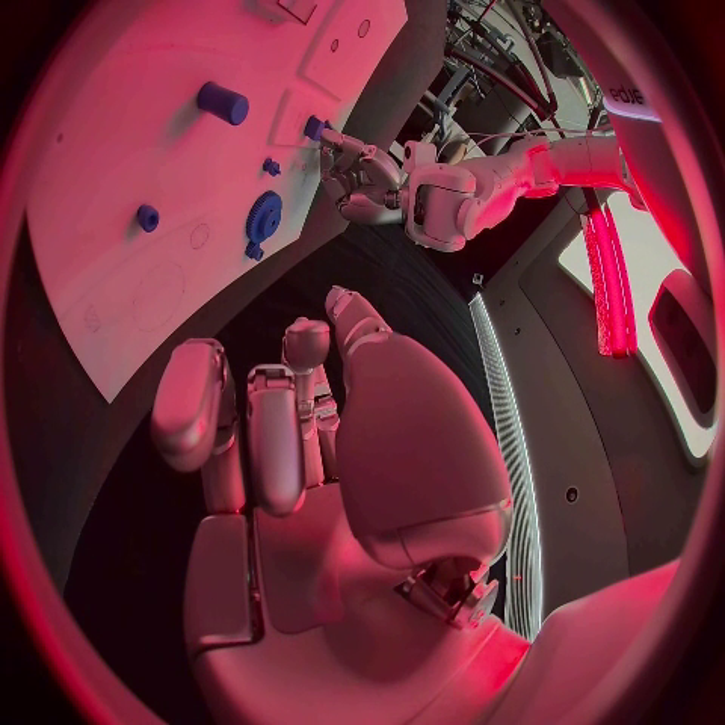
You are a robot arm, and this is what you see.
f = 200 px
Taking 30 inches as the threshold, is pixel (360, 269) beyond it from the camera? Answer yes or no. yes
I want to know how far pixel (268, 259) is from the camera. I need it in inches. 13.5 inches
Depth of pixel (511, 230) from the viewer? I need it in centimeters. 221.1 centimeters
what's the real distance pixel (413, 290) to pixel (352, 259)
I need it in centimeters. 65.5 centimeters
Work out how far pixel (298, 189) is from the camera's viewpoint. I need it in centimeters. 27.6 centimeters
